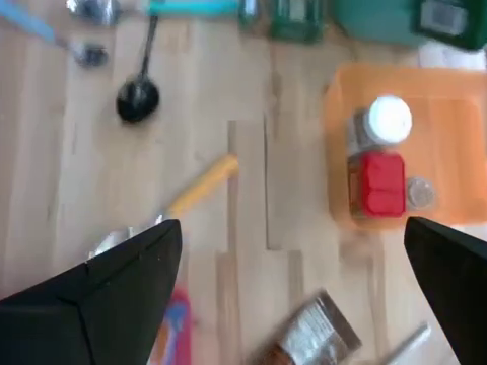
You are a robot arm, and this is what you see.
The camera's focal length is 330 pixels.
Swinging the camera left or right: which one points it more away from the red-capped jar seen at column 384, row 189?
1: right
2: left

2

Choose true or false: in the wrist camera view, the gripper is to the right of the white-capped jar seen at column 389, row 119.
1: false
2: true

1

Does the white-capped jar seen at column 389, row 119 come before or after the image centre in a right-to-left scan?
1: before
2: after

1

